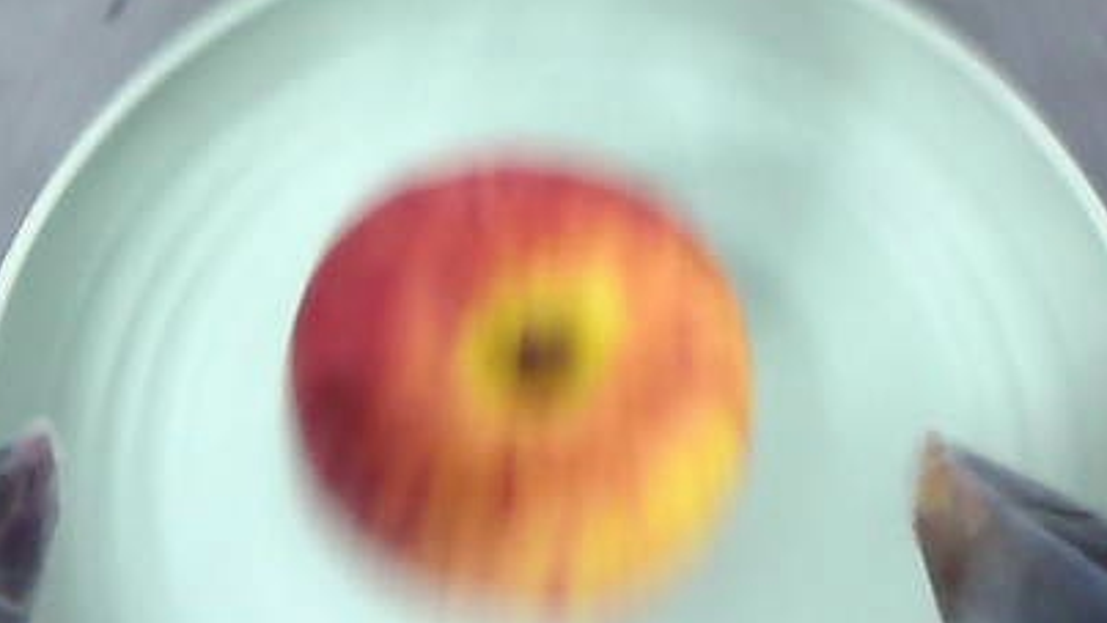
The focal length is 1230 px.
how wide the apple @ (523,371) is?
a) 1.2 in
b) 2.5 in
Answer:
b
